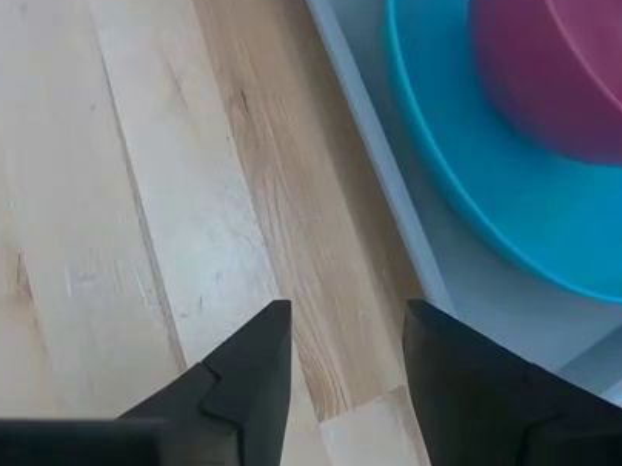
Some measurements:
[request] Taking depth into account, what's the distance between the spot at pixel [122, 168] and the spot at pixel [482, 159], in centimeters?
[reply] 18 cm.
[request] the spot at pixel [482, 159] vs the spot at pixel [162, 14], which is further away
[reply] The spot at pixel [482, 159].
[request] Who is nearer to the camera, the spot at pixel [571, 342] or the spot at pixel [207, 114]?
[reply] The spot at pixel [207, 114].
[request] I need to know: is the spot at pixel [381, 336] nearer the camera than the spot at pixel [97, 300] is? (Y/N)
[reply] N.
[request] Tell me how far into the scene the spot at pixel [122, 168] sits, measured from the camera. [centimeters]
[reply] 19 cm.
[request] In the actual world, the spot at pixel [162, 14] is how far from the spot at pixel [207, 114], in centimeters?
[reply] 5 cm.
